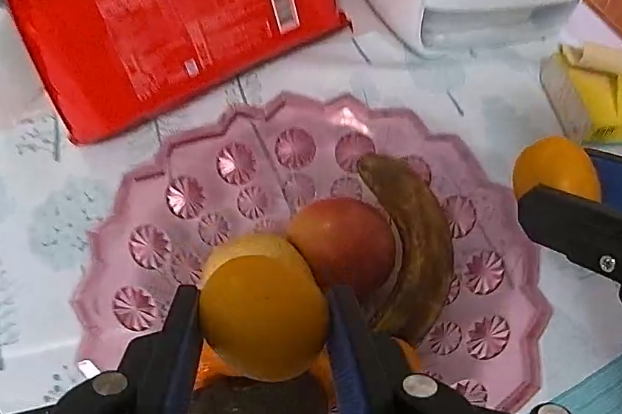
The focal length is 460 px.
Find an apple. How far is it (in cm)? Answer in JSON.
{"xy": [343, 250], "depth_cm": 25.7}
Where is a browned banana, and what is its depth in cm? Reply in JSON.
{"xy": [415, 247], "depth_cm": 26.0}
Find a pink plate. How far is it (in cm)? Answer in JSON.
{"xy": [504, 276], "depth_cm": 24.3}
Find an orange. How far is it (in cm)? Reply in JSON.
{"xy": [264, 318], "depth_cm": 10.3}
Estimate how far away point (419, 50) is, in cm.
41.4
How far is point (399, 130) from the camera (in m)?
0.30
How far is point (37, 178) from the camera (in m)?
0.38
